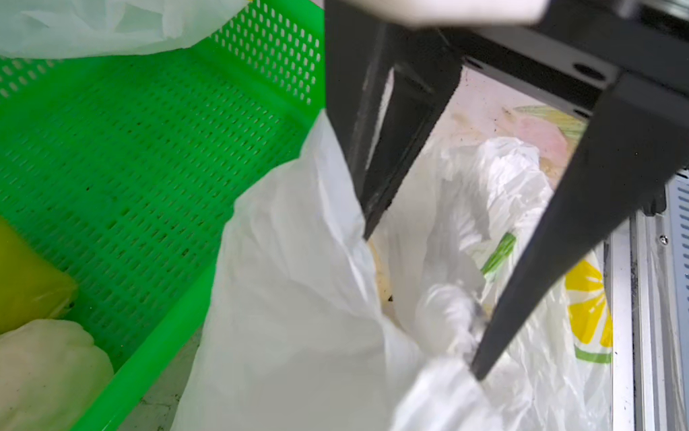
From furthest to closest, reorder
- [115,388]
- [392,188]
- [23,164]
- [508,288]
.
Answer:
[23,164] → [115,388] → [392,188] → [508,288]

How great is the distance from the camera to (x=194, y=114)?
1.397 feet

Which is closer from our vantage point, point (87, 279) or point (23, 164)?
point (87, 279)

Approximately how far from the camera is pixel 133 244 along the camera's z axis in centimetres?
38.1

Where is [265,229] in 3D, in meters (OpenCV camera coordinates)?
(-0.019, 0.003, 0.127)

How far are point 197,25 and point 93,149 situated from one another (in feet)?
0.439

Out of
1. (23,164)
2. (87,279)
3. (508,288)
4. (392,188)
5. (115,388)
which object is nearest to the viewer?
(508,288)

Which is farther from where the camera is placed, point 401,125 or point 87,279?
point 87,279

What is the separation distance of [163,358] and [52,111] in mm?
247

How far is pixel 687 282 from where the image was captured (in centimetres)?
40.4

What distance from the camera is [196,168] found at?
407 mm

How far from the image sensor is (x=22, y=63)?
39.6 cm

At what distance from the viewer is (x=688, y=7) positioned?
2.95 inches

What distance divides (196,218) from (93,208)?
0.068 meters

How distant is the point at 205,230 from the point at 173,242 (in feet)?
0.073

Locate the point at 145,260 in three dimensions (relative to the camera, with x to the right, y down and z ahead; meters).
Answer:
(-0.136, 0.026, 0.377)

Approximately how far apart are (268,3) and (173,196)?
0.529 ft

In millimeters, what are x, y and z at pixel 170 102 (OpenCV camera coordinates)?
(-143, -95, 428)

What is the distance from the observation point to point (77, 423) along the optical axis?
259 millimetres

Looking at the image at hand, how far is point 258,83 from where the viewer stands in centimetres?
43.6

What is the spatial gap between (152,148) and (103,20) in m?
0.104

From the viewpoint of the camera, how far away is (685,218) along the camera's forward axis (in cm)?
43.2

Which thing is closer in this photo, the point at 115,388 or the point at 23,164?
the point at 115,388
